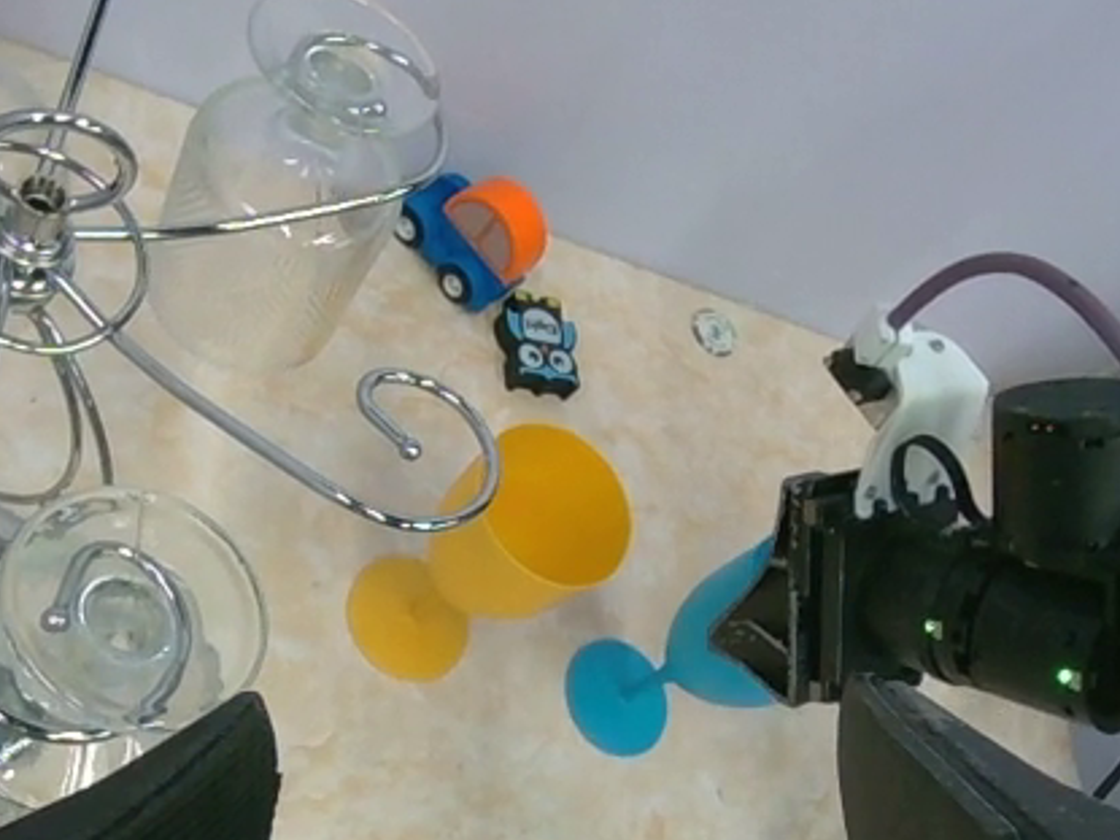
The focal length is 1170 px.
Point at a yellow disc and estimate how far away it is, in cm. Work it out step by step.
Location: (406, 627)
Opposite edges: (362, 570), (444, 674)
Size in pixels = √((444 - 362)² + (674 - 570)²) = 132 px
Actual size ≈ 7.5 cm
Distance from the camera = focal length · actual size / size in pixels = 1170 · 7.5 / 132 = 66.5 cm
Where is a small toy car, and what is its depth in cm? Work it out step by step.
Location: (470, 222)
Opposite edges: (433, 266), (526, 191)
Size in pixels = √((526 - 433)² + (266 - 191)²) = 119 px
Actual size ≈ 7.7 cm
Distance from the camera = focal length · actual size / size in pixels = 1170 · 7.7 / 119 = 75.7 cm
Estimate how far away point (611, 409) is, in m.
0.816
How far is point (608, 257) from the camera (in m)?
0.873
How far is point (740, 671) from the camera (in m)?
0.596
